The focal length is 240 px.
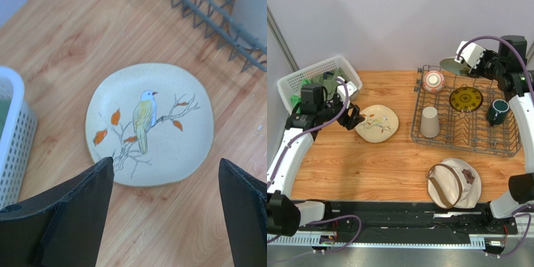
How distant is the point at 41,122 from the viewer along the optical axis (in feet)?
1.416

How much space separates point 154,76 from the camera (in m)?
0.392

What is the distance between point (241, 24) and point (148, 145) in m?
0.230

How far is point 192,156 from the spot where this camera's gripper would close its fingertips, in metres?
0.211

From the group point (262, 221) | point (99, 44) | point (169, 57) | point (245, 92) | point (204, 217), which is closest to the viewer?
point (262, 221)

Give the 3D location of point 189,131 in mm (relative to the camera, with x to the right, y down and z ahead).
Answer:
(87, -3, 364)

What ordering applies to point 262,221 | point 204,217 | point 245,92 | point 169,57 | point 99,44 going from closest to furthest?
point 262,221
point 204,217
point 245,92
point 169,57
point 99,44

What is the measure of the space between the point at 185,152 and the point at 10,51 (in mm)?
373

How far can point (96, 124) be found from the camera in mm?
391

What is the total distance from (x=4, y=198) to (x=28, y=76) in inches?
8.62

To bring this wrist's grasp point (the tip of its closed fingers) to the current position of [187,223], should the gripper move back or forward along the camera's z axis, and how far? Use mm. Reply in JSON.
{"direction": "forward", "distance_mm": 199}

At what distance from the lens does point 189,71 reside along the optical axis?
39.9cm

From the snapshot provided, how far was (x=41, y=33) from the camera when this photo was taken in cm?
47.4

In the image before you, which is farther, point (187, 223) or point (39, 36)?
point (39, 36)

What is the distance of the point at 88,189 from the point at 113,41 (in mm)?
387

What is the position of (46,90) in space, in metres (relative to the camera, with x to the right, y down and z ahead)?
(-0.148, -0.075, 0.444)

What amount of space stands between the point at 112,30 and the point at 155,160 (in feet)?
0.830

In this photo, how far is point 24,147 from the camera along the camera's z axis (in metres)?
0.385

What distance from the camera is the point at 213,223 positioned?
1.110 ft

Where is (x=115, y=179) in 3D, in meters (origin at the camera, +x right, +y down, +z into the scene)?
(-0.025, 0.067, 0.358)

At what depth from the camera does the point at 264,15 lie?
30.6 centimetres

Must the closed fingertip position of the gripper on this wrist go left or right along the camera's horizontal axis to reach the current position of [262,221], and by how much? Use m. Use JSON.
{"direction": "right", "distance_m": 0.023}

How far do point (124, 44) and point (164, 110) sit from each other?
0.485ft

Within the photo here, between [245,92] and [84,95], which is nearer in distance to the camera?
[245,92]

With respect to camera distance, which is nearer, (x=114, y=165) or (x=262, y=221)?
(x=262, y=221)

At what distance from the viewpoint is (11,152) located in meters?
0.347

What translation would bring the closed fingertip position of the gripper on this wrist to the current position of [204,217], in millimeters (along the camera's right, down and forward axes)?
(85, 104, 195)
